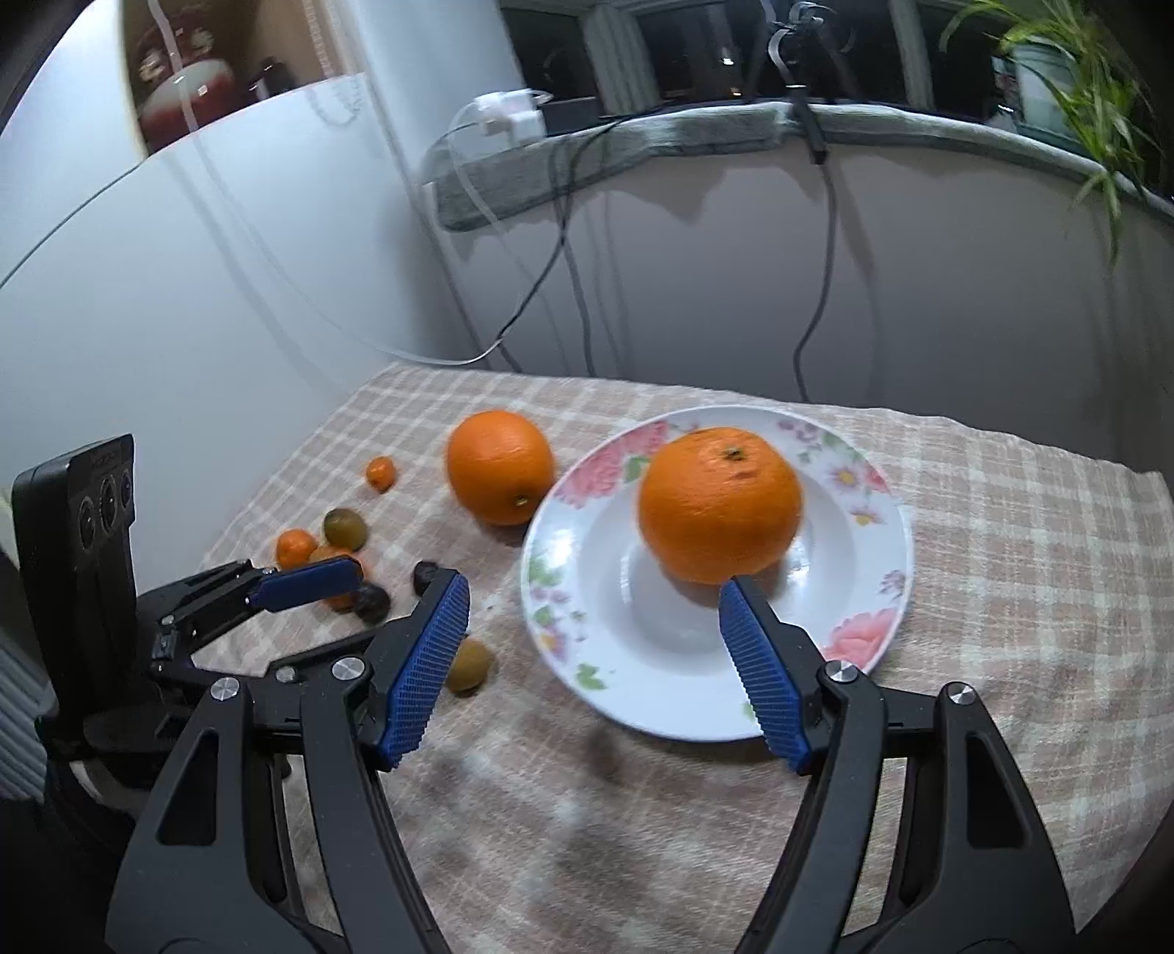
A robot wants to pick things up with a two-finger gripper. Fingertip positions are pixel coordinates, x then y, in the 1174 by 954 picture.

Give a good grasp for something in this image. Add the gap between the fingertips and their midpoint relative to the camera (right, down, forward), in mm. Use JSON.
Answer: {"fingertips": [[360, 494], [405, 460]], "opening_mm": 46, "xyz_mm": [-168, 11, 338]}

